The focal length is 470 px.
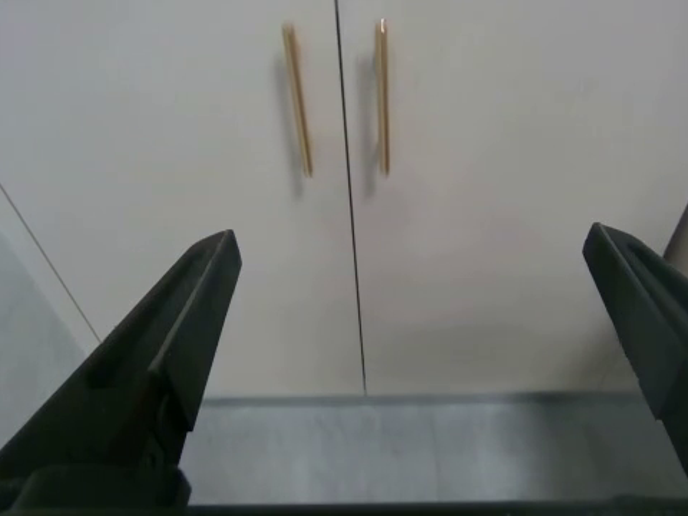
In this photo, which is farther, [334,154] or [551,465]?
[551,465]

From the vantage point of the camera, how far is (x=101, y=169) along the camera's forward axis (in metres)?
0.544

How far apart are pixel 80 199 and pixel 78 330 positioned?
0.256 m

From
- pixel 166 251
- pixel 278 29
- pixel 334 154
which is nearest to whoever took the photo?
pixel 278 29

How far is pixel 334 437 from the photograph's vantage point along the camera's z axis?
927 mm

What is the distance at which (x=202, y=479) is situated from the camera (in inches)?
34.47

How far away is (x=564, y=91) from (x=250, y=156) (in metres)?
0.339

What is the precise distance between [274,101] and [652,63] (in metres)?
0.380

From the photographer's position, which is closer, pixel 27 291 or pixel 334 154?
pixel 334 154

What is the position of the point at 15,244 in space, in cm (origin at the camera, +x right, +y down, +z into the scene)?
(-41.3, -1.7, 61.8)

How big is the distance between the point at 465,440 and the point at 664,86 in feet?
2.307

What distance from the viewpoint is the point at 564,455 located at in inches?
33.75

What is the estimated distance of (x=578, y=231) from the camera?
58.4 centimetres

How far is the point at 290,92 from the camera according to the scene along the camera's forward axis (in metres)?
0.477

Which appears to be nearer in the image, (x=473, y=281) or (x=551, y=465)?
(x=473, y=281)

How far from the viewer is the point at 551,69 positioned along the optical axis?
0.449 meters

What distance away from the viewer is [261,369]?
80.3 cm

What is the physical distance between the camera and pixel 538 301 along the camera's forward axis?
676 mm

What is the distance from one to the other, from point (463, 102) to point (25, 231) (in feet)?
1.797

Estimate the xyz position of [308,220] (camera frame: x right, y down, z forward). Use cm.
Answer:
(-4.2, -4.7, 58.6)

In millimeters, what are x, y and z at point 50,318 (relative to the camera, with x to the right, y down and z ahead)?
(-423, 88, 707)

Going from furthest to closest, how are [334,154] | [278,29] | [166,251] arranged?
[166,251], [334,154], [278,29]
